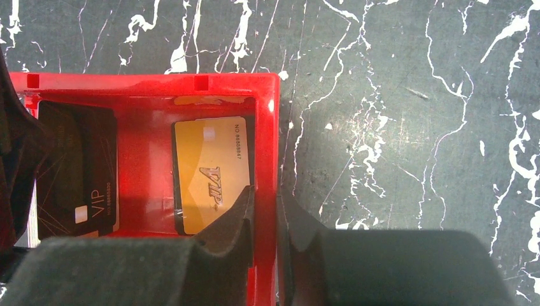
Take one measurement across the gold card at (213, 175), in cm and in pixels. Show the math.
Actual size ≈ 5.6 cm
Edge pixels: (176, 177), (249, 174)
Apparent size = √((249 - 176)² + (177 - 174)²) = 73 px
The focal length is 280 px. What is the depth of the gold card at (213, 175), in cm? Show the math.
Distance = focal length · actual size / apparent size = 280 · 5.6 / 73 = 21.5 cm
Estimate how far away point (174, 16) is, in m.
0.204
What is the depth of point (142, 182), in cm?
21.4
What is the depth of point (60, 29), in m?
0.218
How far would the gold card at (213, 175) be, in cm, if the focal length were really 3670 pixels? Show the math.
Distance = focal length · actual size / apparent size = 3670 · 5.6 / 73 = 281.5 cm
